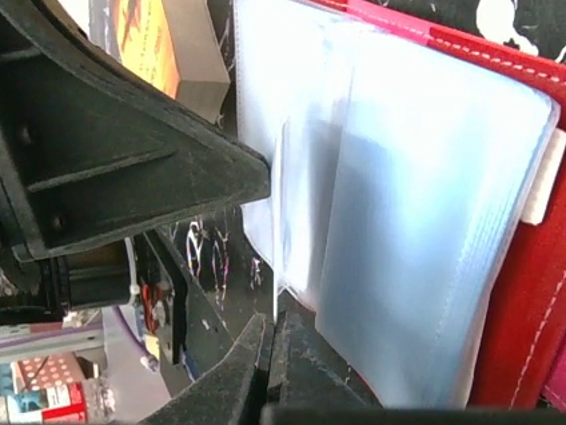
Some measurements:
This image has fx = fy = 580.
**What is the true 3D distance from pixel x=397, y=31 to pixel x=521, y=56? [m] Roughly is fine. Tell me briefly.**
They're about 0.04m apart.

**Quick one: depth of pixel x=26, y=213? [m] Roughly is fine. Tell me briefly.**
Its depth is about 0.18m.

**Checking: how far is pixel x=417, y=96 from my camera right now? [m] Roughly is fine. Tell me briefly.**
It's roughly 0.14m from the lens.

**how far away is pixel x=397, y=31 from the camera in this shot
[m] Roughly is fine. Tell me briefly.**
0.15m or so.

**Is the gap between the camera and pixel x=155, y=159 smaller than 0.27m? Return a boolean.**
true

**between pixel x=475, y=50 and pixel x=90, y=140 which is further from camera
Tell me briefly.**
Pixel x=90, y=140 is farther.

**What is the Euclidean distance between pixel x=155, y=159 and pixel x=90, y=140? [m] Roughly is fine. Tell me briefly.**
0.02m

